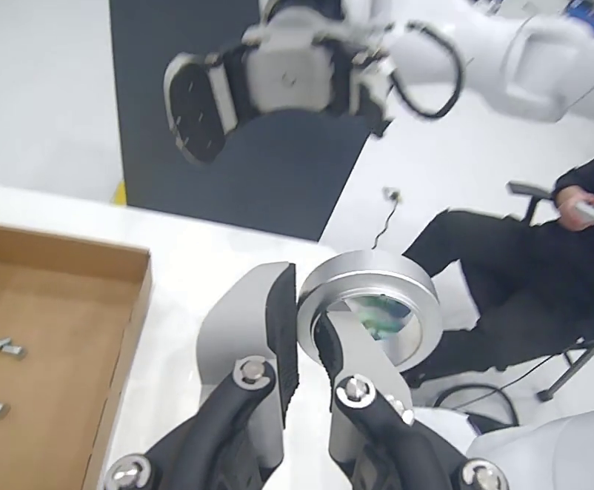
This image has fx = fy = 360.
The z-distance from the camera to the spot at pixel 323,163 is 1215 millimetres.
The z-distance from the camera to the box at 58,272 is 461 millimetres.
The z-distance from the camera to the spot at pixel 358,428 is 77 millimetres.
